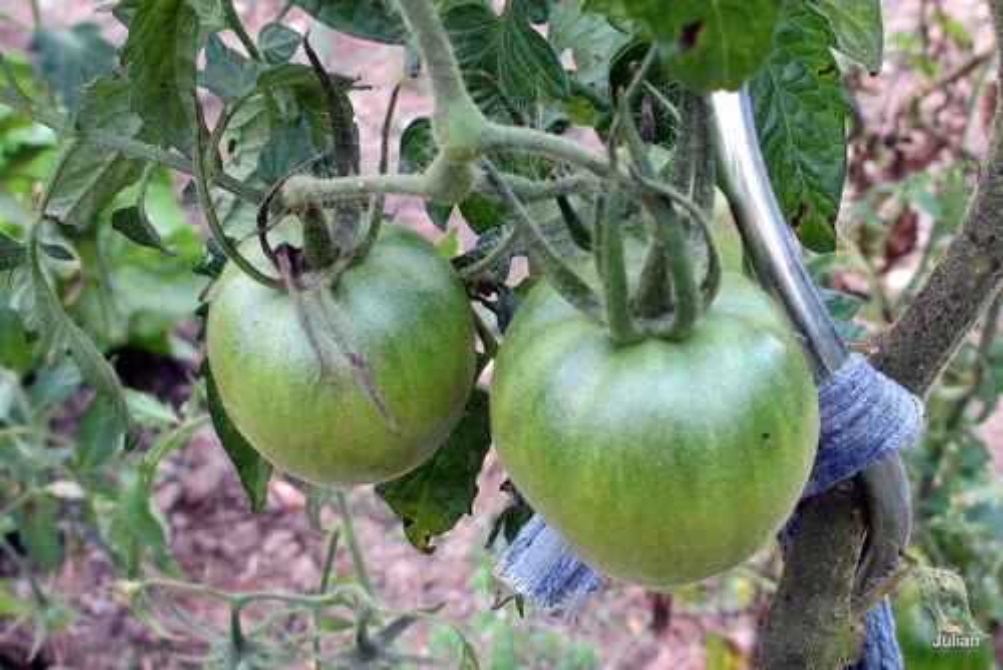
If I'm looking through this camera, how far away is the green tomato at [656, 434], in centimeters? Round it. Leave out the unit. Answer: 38
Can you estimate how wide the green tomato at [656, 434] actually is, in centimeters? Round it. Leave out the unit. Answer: 7
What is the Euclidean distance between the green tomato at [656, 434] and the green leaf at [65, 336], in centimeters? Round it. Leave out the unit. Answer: 19
